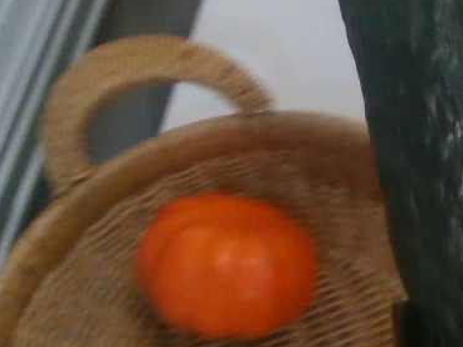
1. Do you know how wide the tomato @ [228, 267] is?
approx. 0.081 m
